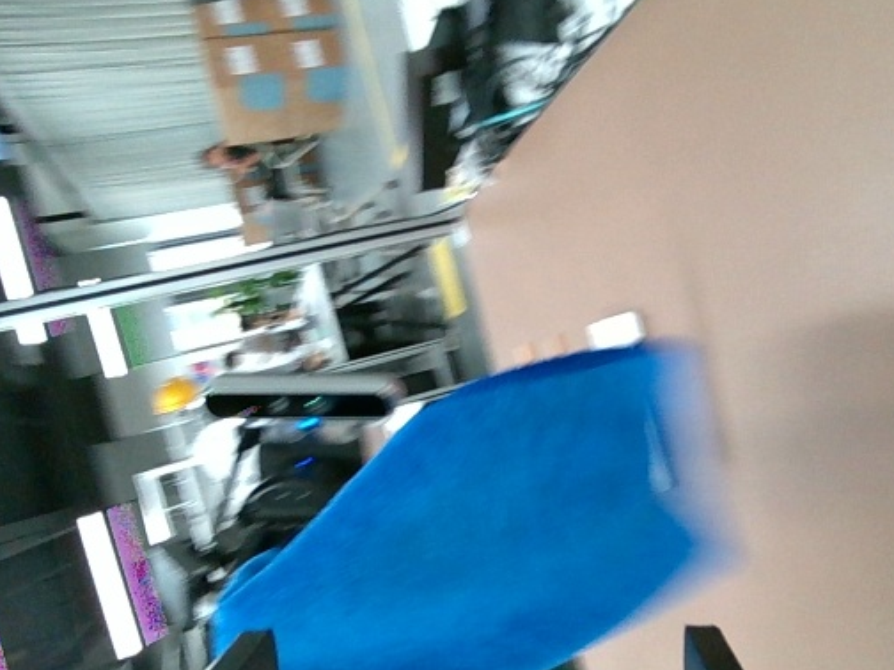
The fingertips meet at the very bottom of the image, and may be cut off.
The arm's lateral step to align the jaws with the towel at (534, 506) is 15 millimeters right.
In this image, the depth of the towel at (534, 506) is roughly 254 millimeters.
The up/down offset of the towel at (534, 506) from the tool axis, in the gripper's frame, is 6 millimeters up.
